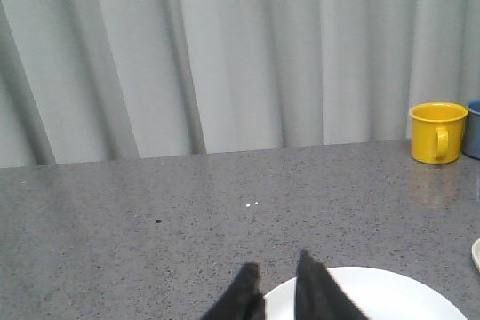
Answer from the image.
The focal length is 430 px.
Question: Does the width of the yellow mug exceed 3 centimeters? (yes/no)
Answer: Yes

Question: Between the round white plate and the yellow mug, which is nearer the lens?
Answer: The round white plate

Question: I'd like to know the distance between the yellow mug @ <437, 126> and the round white plate @ <413, 315>.
Answer: 30.1 centimeters

